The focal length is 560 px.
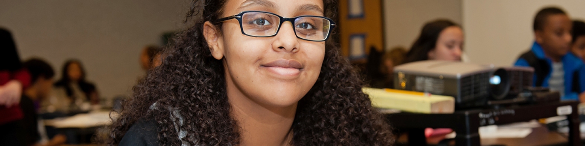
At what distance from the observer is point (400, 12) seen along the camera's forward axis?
20.8 feet

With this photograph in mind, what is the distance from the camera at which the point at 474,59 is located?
5.95m

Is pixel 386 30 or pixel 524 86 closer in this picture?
pixel 524 86

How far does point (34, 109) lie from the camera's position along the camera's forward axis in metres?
3.71

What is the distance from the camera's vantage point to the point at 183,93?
40.8 inches

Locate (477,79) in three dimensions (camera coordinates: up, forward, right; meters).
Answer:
(-0.02, 1.41, 0.47)

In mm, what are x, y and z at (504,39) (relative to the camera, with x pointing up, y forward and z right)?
(335, 5561, 2141)

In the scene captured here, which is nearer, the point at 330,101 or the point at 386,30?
the point at 330,101

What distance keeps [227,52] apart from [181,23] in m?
0.18

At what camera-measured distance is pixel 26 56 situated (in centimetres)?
656

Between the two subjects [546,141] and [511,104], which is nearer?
[511,104]

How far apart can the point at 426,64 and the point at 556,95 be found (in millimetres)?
362

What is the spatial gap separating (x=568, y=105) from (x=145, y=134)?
1114 mm

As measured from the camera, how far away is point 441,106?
1.31m

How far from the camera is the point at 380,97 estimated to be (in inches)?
59.4

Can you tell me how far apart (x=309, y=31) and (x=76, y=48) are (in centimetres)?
650

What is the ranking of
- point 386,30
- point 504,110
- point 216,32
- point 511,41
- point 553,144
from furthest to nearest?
point 386,30
point 511,41
point 553,144
point 504,110
point 216,32

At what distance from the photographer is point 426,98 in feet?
4.41

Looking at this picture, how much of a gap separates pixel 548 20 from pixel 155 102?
2864 mm

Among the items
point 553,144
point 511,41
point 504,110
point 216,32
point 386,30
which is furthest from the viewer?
point 386,30

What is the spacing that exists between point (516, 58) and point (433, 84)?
4393 millimetres

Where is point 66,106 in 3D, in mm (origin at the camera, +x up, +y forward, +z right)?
(-306, 5181, -2038)

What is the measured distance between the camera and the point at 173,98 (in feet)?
3.37
